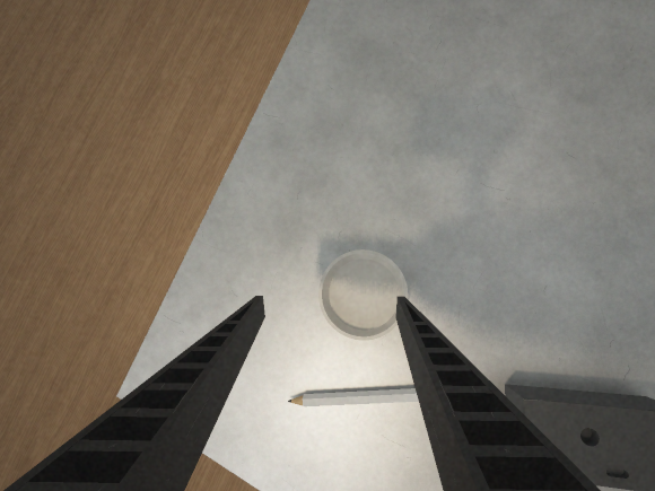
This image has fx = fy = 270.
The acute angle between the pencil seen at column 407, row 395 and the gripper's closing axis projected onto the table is 6 deg.
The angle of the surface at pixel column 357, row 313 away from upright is 90 deg.
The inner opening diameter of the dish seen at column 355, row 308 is 0.069 m.
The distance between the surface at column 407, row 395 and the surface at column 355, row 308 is 0.079 m.
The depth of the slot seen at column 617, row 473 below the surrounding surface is 0.004 m.
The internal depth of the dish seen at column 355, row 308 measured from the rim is 0.013 m.
